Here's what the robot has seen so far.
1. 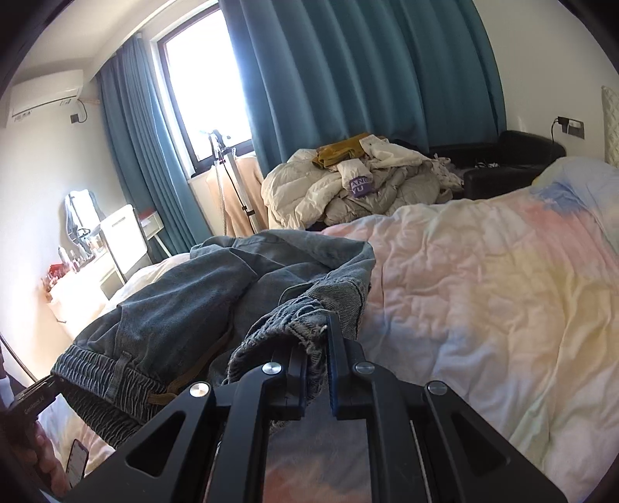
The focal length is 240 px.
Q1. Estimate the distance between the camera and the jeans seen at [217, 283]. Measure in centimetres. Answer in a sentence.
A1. The depth is 20.4 cm.

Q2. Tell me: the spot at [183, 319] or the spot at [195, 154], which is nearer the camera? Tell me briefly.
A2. The spot at [183, 319], I think.

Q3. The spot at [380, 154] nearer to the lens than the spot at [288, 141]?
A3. yes

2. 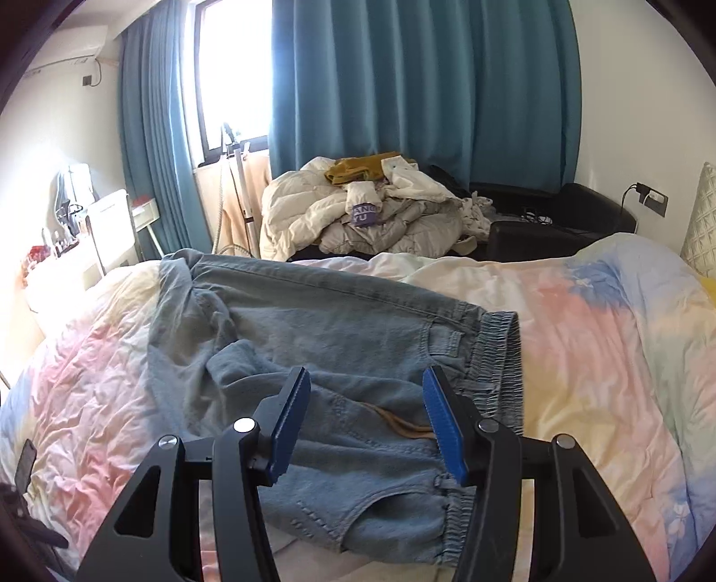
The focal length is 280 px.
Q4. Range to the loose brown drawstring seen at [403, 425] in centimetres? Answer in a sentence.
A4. Its depth is about 29.9 cm.

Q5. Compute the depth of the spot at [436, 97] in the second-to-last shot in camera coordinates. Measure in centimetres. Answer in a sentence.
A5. I'd say 103.1 cm.

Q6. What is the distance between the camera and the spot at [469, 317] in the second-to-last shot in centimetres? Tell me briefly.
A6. Roughly 28.0 cm from the viewpoint.

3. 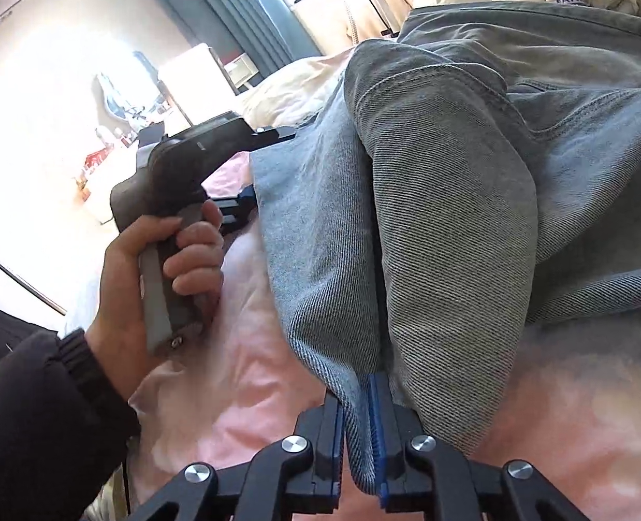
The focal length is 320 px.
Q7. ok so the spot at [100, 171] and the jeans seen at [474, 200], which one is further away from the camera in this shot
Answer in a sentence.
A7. I'd go with the spot at [100, 171].

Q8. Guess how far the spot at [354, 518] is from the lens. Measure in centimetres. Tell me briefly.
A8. Maybe 10.6 cm.

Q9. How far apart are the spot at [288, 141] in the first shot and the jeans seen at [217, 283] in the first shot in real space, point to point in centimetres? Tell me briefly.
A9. About 135.5 cm, straight-line.

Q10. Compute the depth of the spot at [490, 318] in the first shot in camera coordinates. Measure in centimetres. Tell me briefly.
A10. 26.3 cm, roughly.

